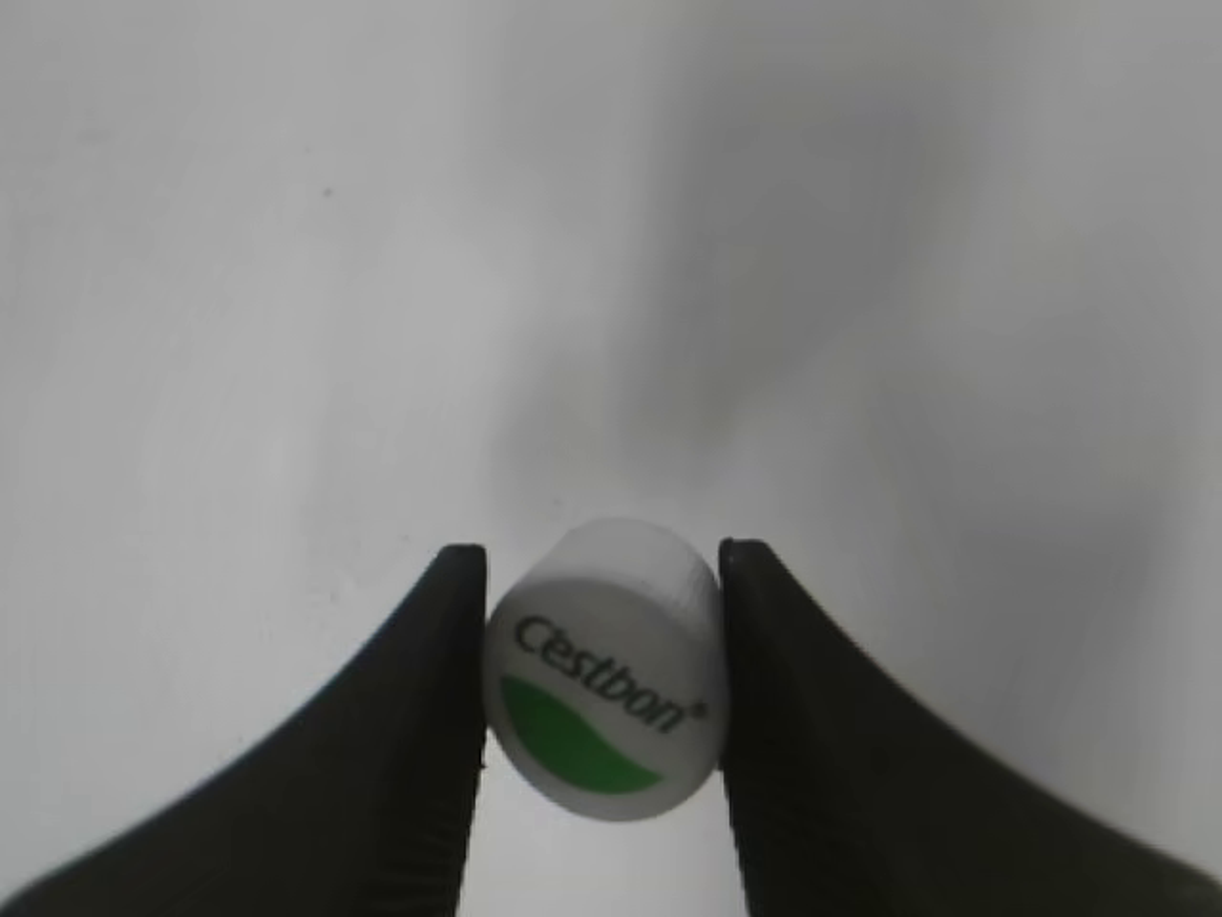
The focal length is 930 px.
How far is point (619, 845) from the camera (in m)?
0.170
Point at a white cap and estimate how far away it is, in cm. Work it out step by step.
Location: (606, 694)
Edge pixels: (484, 670), (724, 670)
Span in the image = 724 - 484 = 240 px
Actual span ~ 2.7 cm
Depth = focal length * actual span / span in the image = 930 * 2.7 / 240 = 10.5 cm
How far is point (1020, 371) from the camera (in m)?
0.151
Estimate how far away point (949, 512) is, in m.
0.156
